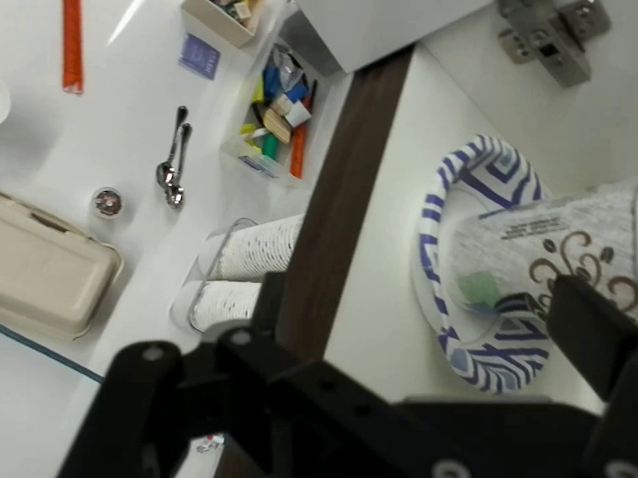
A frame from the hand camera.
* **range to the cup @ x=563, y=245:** 243 millimetres
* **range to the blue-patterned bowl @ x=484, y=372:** 262 millimetres
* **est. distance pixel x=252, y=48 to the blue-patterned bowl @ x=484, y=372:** 934 millimetres
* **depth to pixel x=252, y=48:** 1032 millimetres
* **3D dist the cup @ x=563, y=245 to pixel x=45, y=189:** 755 millimetres
